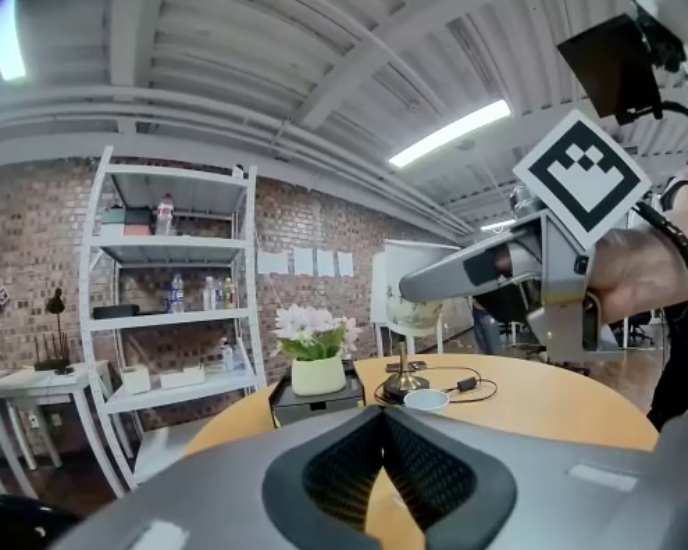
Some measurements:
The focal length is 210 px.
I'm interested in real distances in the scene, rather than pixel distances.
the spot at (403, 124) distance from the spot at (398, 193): 0.92 m.
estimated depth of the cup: 0.31 m.
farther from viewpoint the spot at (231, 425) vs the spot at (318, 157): The spot at (318, 157).
